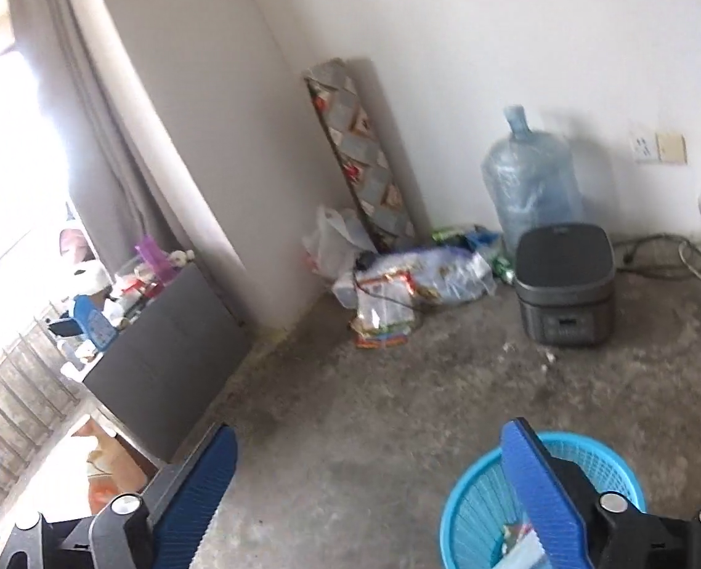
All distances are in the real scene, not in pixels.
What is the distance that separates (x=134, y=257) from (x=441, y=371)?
3.874 feet

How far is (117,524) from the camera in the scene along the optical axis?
6.1 centimetres

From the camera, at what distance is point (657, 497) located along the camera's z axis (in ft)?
1.30

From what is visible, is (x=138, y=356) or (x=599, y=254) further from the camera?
(x=138, y=356)

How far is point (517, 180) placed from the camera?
0.89m

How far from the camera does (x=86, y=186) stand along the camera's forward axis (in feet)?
3.65

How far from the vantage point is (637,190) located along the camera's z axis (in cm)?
87.7

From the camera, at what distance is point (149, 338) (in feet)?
3.40

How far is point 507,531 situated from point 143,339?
3.495 feet

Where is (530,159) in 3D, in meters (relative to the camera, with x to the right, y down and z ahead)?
(0.453, -0.335, 0.860)

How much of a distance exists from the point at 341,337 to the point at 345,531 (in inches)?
25.01

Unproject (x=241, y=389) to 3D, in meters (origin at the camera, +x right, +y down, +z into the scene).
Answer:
(-0.363, 0.339, 1.179)

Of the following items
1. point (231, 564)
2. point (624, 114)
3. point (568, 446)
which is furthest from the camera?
point (624, 114)

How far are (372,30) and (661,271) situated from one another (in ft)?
3.79

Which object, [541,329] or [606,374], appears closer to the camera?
[606,374]

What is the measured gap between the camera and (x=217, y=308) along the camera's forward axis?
1.26 metres

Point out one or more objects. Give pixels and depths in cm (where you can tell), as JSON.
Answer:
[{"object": "black rice cooker", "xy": [568, 293], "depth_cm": 66.4}, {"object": "blue mesh basket", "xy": [463, 539]}]

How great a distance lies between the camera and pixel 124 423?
927 millimetres
